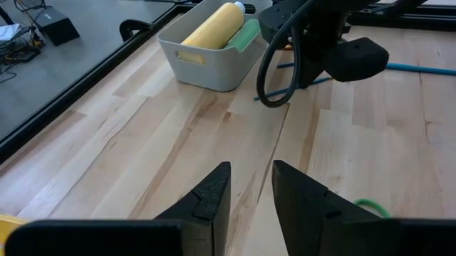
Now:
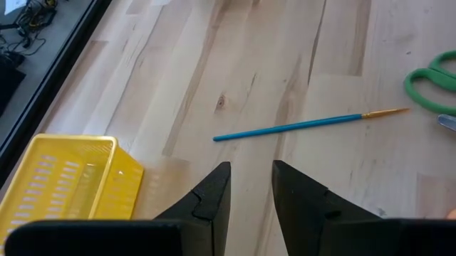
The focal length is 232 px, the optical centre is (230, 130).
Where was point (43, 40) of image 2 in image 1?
[14, 74]
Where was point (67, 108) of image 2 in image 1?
[18, 173]
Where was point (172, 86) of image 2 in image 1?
[137, 176]
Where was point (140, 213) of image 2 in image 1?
out of view
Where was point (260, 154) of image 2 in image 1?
out of view
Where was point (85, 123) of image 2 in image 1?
[33, 195]
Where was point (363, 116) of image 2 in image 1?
hidden
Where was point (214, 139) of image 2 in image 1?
hidden
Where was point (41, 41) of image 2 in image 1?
[11, 75]
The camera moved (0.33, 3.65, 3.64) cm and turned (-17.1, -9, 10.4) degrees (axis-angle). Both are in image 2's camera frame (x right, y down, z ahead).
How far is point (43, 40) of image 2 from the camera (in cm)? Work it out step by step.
Match in image 1: (14, 74)
Lens distortion: small
Without the rotation = (14, 74) rotated by (17.1, 9, -10.4) degrees = (46, 44)
Shift in y = 44 - 40 = 4 px, too small to triangulate
Estimated depth: about 234.8 cm
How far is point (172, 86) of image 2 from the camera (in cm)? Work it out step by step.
Match in image 1: (137, 176)
Lens distortion: small
Without the rotation = (137, 176) rotated by (17.1, 9, -10.4) degrees = (182, 118)
Shift in y = 118 - 86 = 32 px
Pixels from centre = 118 - 130 = -12 px
Depth = (focal length * move down - pixels from centre * move ahead) / shift = (232 * 3.65 - (-12) * 3.64) / 32 = (846.8 - (-43.68)) / 32 = 890.48 / 32 = 27.8 cm
